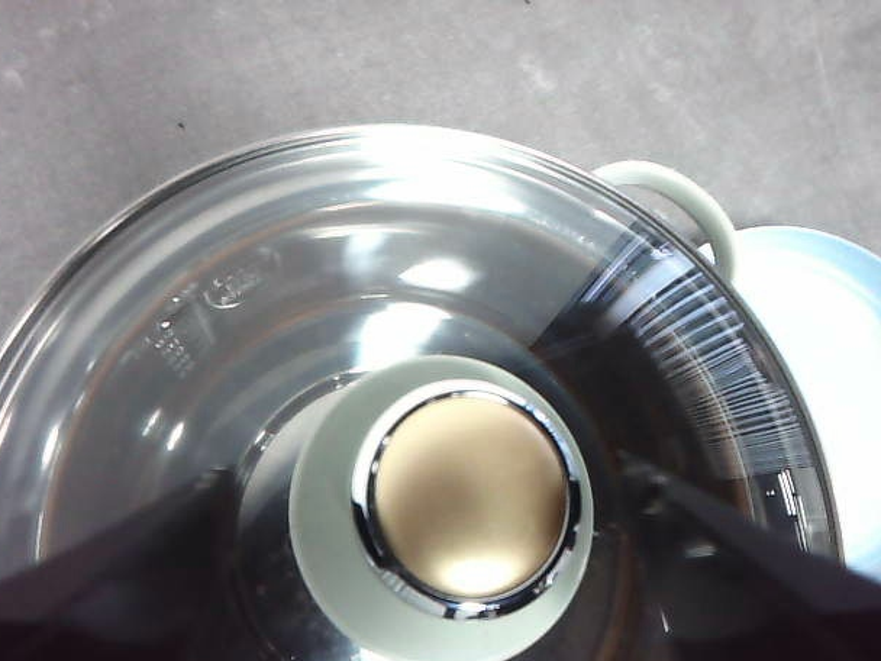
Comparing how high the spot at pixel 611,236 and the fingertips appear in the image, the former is higher.
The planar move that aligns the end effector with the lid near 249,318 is 6.1 cm to the left and 0.3 cm up.
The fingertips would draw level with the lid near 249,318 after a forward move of 9.7 cm.
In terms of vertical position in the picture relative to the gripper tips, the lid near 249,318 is further up.
